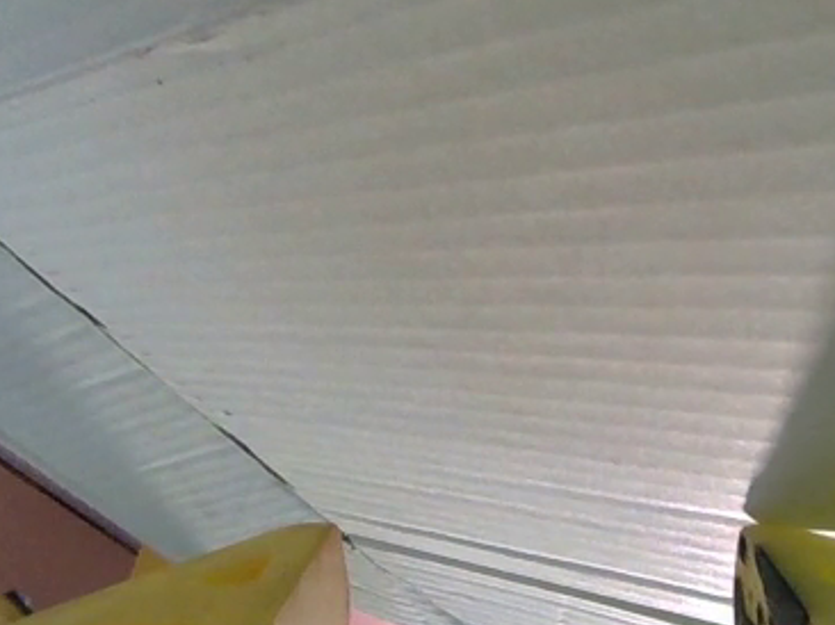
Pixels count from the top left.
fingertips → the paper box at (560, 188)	1.8 in
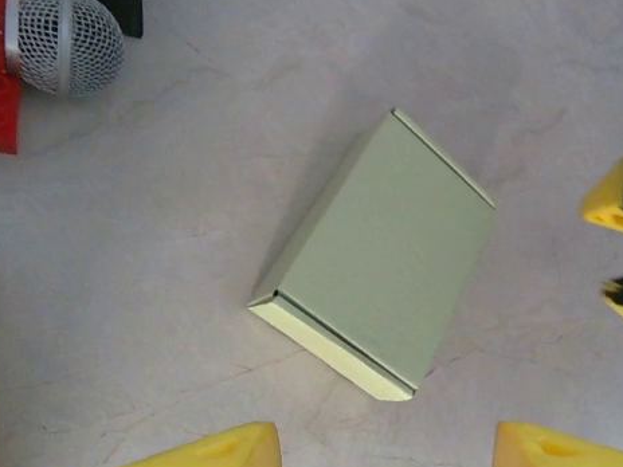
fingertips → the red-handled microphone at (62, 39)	9.3 in
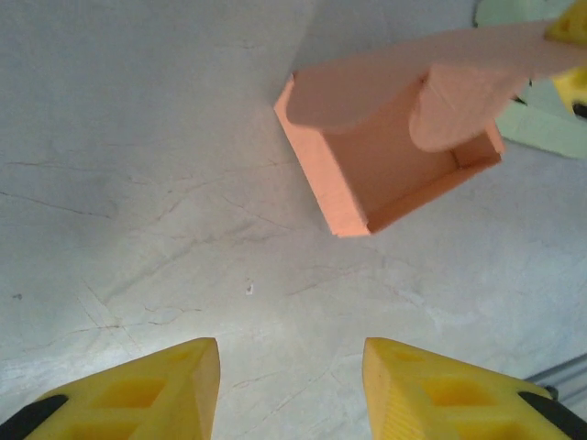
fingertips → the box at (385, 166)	9.2 in
